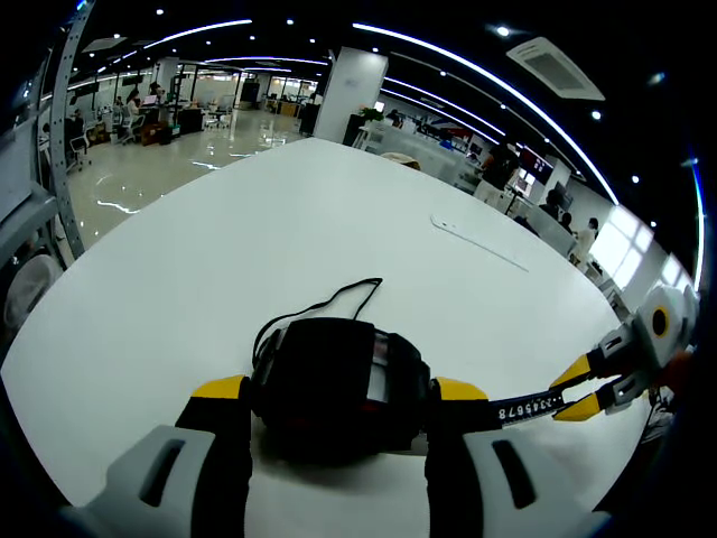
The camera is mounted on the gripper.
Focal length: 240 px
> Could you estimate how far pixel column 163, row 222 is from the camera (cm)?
around 22.7 cm
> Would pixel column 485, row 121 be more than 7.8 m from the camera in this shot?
no
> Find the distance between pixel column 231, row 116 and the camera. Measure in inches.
around 162.7 in
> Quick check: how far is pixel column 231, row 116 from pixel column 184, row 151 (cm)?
around 236.8 cm
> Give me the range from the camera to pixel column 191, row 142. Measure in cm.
around 301.5 cm
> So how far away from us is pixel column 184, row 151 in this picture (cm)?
around 262.3 cm
